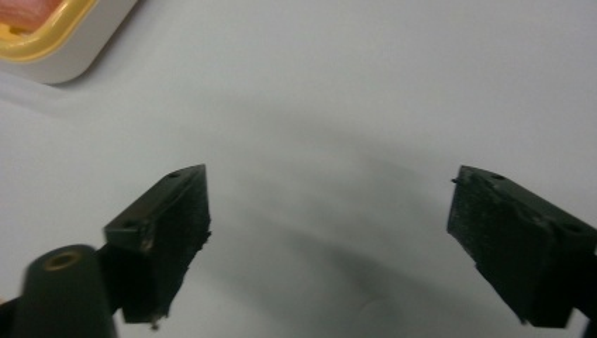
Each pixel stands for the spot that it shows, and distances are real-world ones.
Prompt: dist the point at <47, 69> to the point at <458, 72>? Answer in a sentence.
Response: The actual distance between the point at <47, 69> and the point at <458, 72> is close to 23.3 cm.

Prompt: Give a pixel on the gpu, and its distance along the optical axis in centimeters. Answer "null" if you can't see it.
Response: null

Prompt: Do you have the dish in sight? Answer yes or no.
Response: Yes

